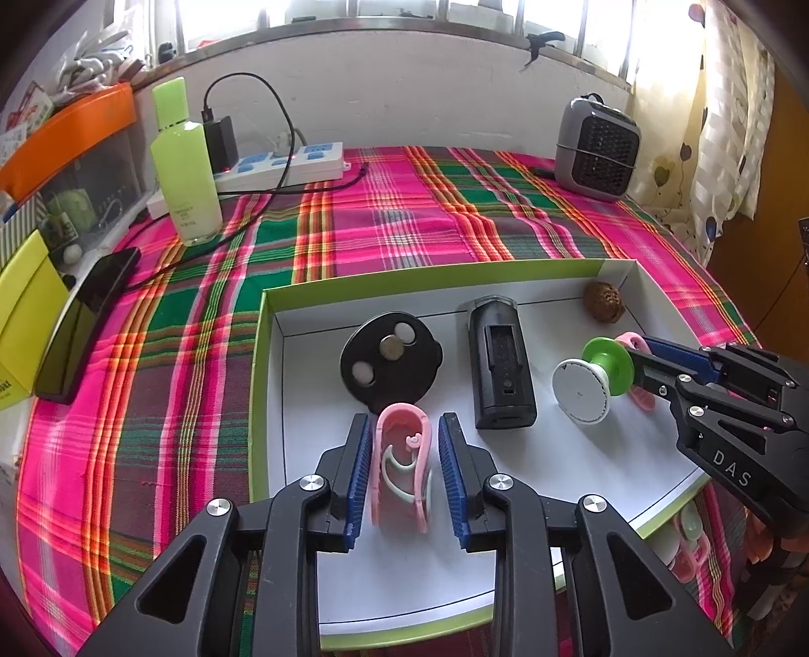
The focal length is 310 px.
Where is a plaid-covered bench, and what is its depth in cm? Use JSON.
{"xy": [405, 213], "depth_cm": 23.7}
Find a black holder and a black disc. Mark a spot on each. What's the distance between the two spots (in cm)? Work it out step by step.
Black holder: at (498, 369), depth ≈ 13.0 cm
Black disc: at (390, 362), depth ≈ 13.0 cm
Gap across the image ≈ 4.7 cm
Depth gap = 13.0 - 13.0 = 0.0 cm
Straight-line distance = √(gap across the image² + depth gap²) = √(4.7² + 0.0²) = 4.7 cm
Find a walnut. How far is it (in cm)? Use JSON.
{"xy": [604, 301], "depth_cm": 16.3}
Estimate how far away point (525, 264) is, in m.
0.158
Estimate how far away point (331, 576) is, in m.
0.092
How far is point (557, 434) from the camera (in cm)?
13.2
